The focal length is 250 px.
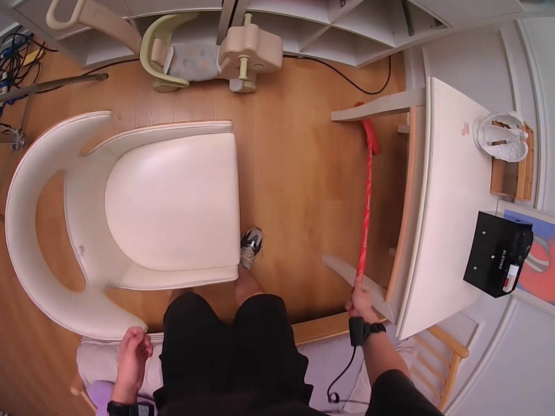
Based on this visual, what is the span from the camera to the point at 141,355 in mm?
384

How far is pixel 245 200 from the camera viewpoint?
125.8 centimetres

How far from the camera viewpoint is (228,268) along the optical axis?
807mm

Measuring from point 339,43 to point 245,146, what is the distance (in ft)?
2.609

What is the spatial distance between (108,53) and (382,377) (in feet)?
5.034

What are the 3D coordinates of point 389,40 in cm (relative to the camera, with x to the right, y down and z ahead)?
(53.6, -81.9, 89.8)

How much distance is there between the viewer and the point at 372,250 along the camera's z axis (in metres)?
1.547

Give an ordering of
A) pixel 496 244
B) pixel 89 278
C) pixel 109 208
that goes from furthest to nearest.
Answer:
pixel 496 244, pixel 109 208, pixel 89 278

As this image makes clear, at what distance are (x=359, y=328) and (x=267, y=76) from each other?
1174mm

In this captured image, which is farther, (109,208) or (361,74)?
(361,74)

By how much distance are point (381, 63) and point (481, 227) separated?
44.89 inches

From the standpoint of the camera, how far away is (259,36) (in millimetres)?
705

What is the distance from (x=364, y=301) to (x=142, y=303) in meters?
1.129

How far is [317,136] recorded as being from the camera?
50.39 inches

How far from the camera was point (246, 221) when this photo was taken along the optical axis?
1299 millimetres

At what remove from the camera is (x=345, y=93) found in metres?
1.299

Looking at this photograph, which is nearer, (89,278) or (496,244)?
(89,278)

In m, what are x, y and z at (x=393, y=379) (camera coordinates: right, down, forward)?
(0.200, 0.286, 0.310)

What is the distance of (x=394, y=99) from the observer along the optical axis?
80.6 centimetres

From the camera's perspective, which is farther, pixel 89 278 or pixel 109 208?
pixel 109 208

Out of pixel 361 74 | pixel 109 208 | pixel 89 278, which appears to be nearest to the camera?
pixel 89 278

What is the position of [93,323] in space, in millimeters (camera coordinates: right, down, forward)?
(-459, 276, 436)

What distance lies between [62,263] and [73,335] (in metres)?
0.615
